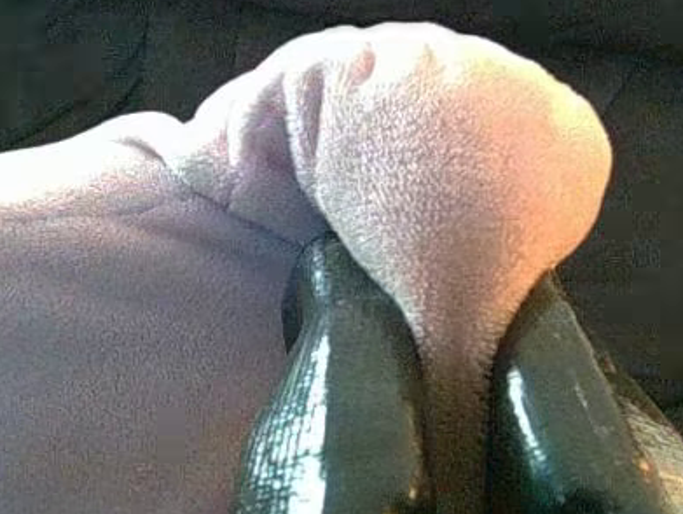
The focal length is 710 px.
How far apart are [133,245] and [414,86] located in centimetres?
5.2

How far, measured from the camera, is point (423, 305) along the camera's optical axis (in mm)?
68

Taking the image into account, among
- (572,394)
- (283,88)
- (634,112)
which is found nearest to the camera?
(572,394)

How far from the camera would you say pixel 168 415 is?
0.100 meters

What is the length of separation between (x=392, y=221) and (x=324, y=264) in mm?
12

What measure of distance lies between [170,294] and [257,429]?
47 mm

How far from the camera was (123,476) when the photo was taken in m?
0.096

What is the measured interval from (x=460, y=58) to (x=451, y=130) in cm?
1.0

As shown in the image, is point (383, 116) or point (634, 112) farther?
point (634, 112)

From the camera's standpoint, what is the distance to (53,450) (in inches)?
3.80

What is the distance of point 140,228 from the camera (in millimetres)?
105

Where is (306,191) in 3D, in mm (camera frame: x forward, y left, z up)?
(88, 4, 8)

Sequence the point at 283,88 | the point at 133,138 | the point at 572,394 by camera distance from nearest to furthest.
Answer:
1. the point at 572,394
2. the point at 283,88
3. the point at 133,138

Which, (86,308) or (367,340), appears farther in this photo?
(86,308)

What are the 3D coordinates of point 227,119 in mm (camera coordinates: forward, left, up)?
(104, 17, 20)

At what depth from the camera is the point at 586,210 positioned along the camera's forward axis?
0.254 feet

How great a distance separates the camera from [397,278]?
2.76 inches

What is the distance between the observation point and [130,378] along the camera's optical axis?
101mm

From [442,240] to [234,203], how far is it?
0.140 ft

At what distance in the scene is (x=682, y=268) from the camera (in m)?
0.506

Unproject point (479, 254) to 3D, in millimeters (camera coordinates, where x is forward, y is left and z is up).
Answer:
(69, -13, 0)

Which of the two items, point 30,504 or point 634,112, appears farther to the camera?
point 634,112

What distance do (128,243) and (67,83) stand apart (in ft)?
2.005
